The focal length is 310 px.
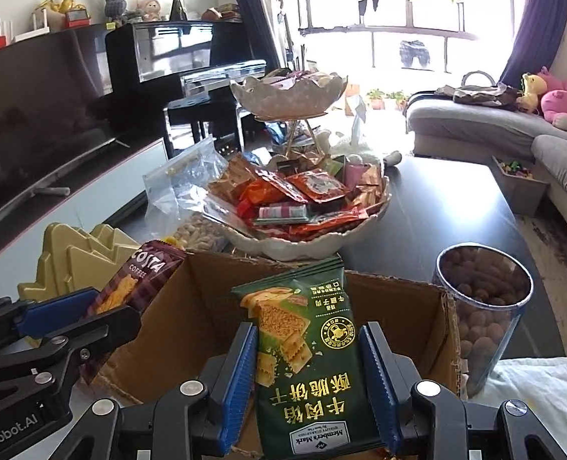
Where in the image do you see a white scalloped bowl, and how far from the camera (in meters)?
(305, 247), 0.356 meters

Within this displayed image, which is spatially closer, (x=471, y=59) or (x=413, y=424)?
(x=413, y=424)

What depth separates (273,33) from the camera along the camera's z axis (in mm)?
2189

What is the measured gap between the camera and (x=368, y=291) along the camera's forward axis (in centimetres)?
22.3

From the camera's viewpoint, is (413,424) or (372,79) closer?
(413,424)

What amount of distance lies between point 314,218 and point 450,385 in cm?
29.3

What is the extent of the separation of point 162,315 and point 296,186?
29.2 cm

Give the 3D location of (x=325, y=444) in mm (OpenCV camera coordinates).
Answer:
(13, 72, 84)

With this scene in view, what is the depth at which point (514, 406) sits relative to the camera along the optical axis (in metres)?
0.055

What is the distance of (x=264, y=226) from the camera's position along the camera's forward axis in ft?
1.420

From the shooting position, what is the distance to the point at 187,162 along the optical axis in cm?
51.9

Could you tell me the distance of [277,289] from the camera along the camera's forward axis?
5.17 inches

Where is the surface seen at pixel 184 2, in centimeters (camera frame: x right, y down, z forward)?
(-84.5, -185.1, 191.1)

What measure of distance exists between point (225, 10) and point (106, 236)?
2.570 metres

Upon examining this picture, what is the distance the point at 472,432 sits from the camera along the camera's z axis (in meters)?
0.056

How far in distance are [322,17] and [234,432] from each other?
4.349 metres

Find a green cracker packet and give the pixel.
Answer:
(310, 353)

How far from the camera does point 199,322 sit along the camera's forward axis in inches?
11.89

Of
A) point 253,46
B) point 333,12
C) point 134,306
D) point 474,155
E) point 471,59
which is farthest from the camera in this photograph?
point 333,12
